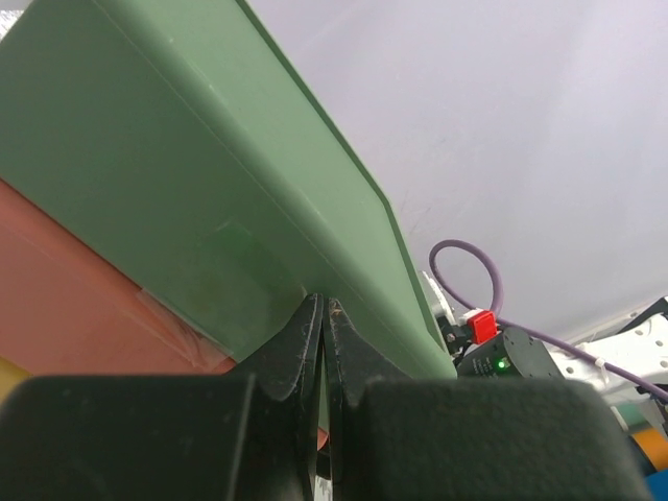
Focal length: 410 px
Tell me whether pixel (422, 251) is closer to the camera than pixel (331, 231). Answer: no
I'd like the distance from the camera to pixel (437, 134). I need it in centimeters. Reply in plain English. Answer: Depth: 64.1 centimeters.
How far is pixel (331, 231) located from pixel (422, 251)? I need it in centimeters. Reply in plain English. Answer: Close to 63.4 centimeters.
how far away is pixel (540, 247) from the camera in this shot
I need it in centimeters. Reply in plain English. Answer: Depth: 73.0 centimeters.
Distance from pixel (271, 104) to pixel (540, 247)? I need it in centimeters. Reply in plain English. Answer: Looks like 69.5 centimeters.
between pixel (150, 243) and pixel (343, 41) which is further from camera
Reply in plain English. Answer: Probably pixel (343, 41).
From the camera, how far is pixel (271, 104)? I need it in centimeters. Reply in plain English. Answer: Its depth is about 16.8 centimeters.
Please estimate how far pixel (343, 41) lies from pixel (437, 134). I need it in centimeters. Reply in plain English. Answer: 19.9 centimeters
